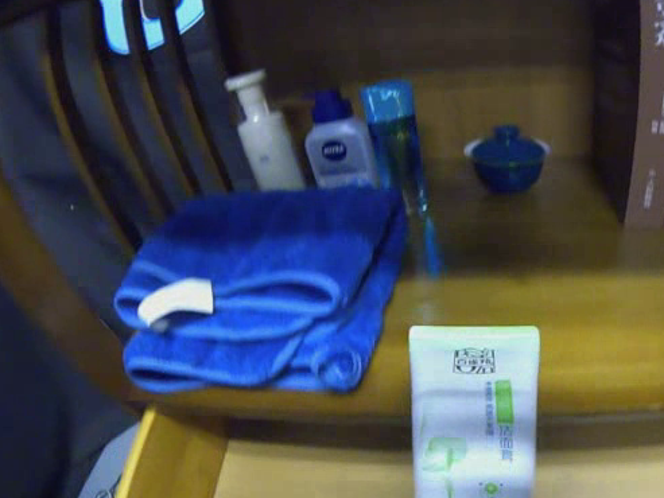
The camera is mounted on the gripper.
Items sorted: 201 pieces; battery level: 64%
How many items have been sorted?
201 pieces

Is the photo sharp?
No, it looks rather blurry and grainy.

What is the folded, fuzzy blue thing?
Towel

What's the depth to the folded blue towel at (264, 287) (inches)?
10.6 inches

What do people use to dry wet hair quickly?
A hair dryer

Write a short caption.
A folded blue towel and toiletries sit on a wooden surface, with a white tube in front.

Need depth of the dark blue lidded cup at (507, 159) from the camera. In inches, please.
13.7 inches

